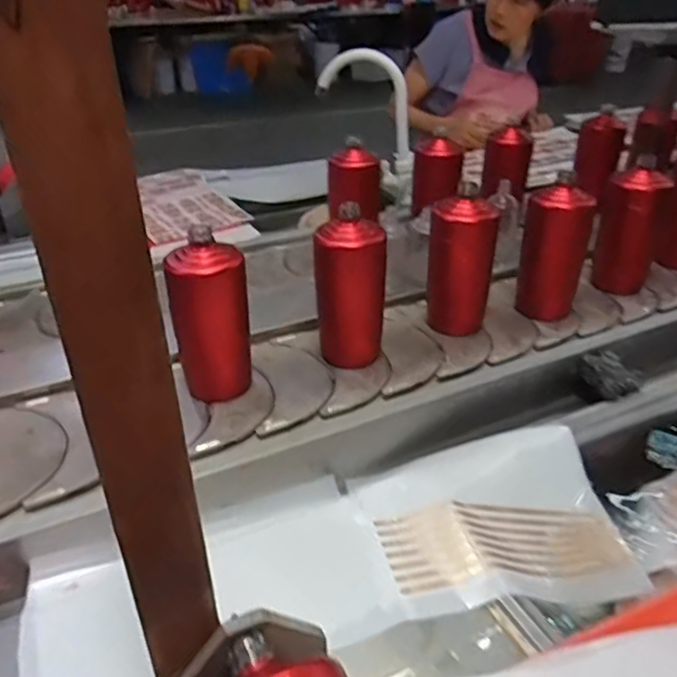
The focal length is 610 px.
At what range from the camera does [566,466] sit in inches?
25.47

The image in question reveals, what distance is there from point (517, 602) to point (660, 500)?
249mm

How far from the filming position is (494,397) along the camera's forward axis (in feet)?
2.32

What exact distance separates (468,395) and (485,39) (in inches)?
48.13

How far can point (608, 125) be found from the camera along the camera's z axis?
114.9cm

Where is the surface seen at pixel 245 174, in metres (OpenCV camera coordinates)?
(-0.231, -0.409, 1.522)

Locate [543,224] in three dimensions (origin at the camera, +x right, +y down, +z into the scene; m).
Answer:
(0.268, -0.150, 0.802)

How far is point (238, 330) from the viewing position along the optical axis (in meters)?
0.67

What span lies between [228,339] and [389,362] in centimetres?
20.6

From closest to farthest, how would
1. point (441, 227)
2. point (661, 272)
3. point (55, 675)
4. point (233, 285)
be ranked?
point (55, 675) < point (233, 285) < point (441, 227) < point (661, 272)

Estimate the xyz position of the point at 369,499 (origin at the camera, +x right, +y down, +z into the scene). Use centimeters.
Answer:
(3.1, 15.9, 60.7)

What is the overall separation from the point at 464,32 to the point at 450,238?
106.8 cm

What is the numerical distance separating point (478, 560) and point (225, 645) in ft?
0.88

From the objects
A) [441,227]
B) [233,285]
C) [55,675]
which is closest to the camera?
[55,675]

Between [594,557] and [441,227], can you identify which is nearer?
[594,557]

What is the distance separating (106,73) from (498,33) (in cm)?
156.9

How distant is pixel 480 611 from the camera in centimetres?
48.2

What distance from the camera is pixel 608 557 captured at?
0.57 meters

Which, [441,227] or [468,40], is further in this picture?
[468,40]

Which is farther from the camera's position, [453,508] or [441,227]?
[441,227]

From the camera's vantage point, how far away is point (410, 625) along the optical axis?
48.5 cm

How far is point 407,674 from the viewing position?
17.45 inches

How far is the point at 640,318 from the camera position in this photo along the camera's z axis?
2.767 ft
